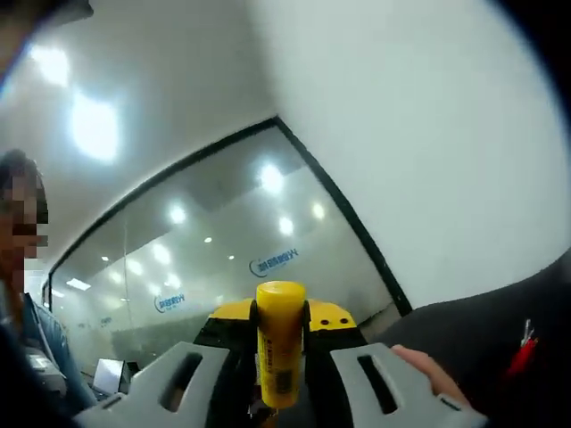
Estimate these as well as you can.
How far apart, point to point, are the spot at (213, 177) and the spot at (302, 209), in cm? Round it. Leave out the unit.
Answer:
66
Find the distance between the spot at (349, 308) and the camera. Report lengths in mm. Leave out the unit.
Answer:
722
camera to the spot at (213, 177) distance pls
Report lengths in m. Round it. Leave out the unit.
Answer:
1.23
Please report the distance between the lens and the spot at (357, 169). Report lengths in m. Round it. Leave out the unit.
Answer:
0.74
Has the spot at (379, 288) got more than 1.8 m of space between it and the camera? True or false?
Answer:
false
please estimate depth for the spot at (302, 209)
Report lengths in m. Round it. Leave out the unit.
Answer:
1.00
